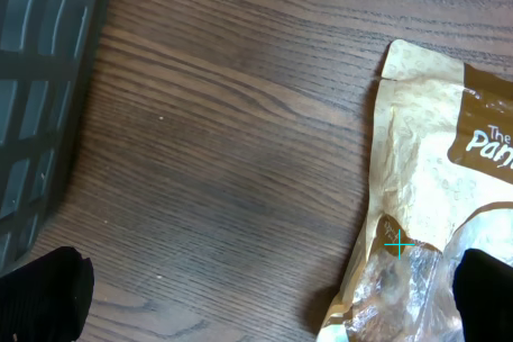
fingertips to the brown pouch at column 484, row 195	16.3 cm
